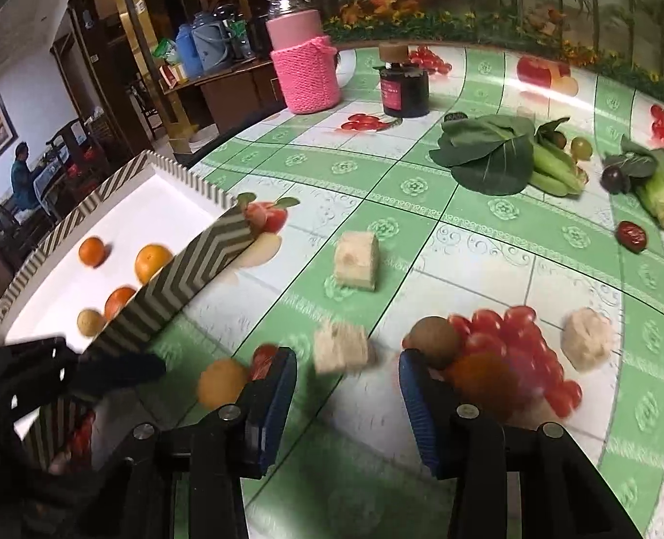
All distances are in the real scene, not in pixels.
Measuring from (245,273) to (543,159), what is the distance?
0.229 metres

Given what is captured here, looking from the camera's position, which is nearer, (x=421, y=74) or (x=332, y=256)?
(x=332, y=256)

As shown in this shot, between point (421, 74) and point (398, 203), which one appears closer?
point (398, 203)

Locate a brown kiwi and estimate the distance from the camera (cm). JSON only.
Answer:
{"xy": [433, 341], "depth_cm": 11.6}

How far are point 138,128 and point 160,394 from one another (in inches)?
152.99

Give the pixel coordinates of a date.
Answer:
[632,238]

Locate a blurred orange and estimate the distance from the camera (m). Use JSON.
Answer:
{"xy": [486, 377], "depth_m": 0.100}

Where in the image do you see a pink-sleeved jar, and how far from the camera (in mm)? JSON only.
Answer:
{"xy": [304, 71], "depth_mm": 313}

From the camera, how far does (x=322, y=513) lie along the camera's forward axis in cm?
9.2

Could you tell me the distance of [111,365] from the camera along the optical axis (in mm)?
117

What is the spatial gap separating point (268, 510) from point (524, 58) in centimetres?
50.8

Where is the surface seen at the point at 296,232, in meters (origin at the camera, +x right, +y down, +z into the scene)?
(-0.025, -0.026, 0.205)

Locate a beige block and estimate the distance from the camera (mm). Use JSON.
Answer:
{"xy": [340, 348], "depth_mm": 116}

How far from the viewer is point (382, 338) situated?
141mm

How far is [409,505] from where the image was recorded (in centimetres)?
8.9

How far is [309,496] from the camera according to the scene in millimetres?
98

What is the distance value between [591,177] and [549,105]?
15.8 centimetres

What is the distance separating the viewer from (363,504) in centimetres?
9.3

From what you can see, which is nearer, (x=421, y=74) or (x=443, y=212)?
(x=443, y=212)

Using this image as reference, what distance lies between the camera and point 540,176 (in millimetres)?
179

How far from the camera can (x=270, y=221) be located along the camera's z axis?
0.219m

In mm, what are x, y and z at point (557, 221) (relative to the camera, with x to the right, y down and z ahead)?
(156, -35, 164)
